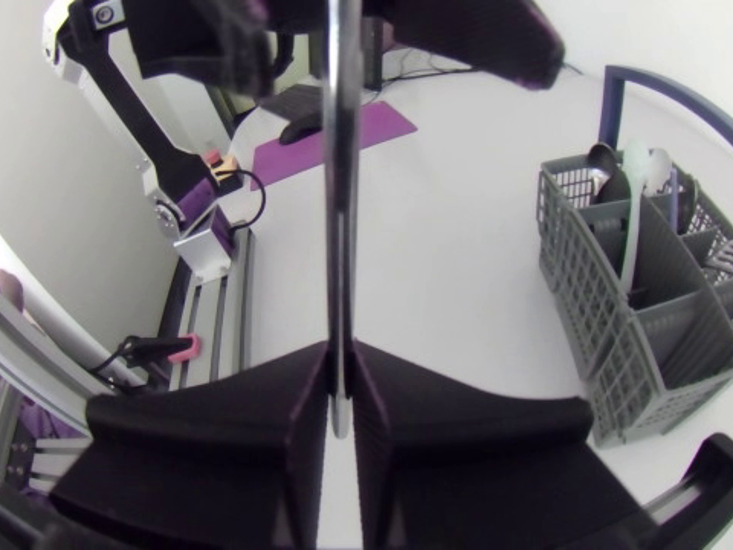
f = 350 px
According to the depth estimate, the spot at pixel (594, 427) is 20.9cm from the camera.
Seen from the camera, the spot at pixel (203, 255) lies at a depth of 40.1cm.
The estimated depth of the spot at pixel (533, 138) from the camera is 51.6cm.
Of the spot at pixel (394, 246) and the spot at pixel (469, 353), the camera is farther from the spot at pixel (394, 246).
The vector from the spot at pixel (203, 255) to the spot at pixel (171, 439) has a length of 40.7cm.
